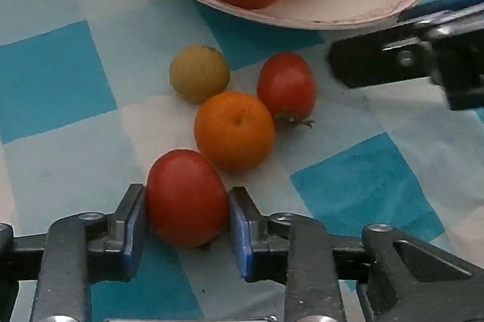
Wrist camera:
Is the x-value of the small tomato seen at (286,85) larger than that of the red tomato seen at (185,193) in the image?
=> yes
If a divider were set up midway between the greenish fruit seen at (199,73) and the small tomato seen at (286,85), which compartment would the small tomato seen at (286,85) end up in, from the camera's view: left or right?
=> right
